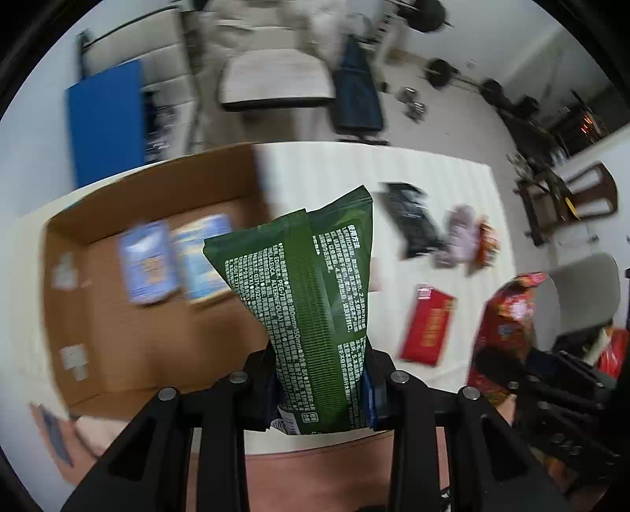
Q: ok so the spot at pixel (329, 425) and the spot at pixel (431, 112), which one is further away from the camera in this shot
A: I'd go with the spot at pixel (431, 112).
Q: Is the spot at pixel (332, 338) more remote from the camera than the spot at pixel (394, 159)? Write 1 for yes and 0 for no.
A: 0
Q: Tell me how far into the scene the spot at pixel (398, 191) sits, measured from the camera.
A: It's about 32.8 centimetres away.
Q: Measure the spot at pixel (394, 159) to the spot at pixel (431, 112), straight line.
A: It comes to 153.0 centimetres.
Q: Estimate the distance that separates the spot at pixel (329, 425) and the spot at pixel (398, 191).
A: Around 32.2 centimetres, point to point.
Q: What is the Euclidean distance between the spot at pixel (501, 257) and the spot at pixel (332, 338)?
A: 46.4 centimetres or so.
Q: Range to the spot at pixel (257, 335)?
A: Around 27.8 centimetres.
